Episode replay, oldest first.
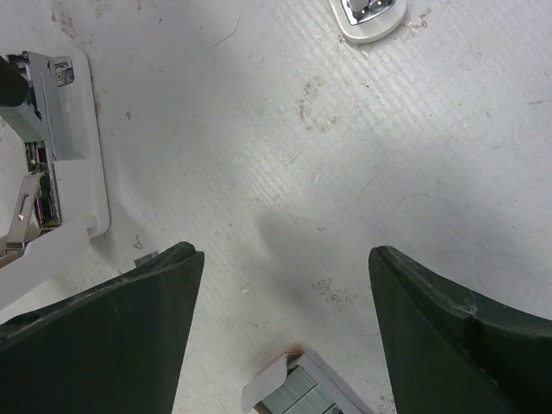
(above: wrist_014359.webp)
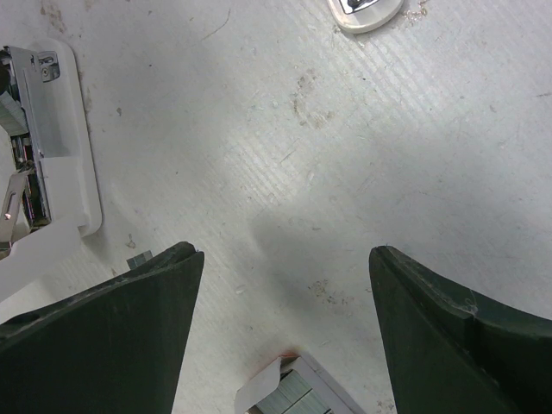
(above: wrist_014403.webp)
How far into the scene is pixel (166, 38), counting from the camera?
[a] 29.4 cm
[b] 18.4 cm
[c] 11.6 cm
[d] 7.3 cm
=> b
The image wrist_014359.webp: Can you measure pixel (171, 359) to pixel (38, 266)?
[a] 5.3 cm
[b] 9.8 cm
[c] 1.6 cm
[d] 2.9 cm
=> b
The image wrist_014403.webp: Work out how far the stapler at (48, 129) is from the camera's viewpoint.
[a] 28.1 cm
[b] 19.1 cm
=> b
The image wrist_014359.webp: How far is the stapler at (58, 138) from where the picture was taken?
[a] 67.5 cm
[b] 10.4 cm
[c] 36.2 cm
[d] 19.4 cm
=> d
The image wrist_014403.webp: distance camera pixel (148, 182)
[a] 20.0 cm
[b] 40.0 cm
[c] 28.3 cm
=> a
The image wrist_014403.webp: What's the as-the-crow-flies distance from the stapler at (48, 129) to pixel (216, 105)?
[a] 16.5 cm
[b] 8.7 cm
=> b
